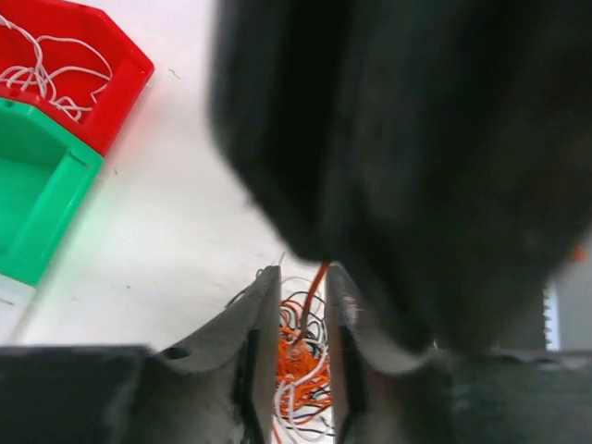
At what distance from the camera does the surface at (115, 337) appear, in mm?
315 mm
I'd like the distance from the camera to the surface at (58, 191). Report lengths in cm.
31.9 cm
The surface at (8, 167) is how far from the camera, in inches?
14.4 in
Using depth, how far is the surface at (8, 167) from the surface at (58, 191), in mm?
89 mm
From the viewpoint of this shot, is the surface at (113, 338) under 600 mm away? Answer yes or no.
yes
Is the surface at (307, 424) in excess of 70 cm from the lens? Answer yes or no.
no
